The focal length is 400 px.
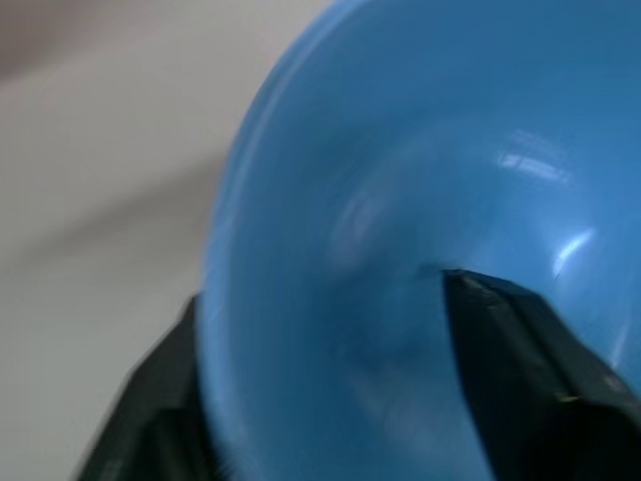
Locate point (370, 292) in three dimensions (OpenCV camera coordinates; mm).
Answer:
(14, 13, 102)

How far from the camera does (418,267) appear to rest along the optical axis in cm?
10.7

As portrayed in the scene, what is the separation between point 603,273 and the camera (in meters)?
0.12

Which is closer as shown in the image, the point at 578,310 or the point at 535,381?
the point at 535,381

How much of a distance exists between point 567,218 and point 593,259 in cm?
1.6

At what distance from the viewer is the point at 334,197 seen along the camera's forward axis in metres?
0.10

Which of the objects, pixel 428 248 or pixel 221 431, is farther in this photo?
pixel 428 248

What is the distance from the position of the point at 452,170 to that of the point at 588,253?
54 millimetres

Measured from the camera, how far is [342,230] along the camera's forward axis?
0.322 ft

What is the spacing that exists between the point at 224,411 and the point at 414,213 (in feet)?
0.22

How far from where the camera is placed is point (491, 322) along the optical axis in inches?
2.90

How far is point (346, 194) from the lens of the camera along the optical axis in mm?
97

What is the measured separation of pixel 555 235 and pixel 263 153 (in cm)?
10.0

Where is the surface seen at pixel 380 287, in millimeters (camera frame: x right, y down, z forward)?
(17, 12, 103)

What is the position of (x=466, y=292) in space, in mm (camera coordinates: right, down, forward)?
(33, 11, 86)

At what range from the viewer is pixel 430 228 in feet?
0.35

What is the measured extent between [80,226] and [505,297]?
0.350ft

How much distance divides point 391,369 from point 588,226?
0.246 ft

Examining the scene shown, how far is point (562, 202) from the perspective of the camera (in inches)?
4.52

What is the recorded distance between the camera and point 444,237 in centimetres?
10.9
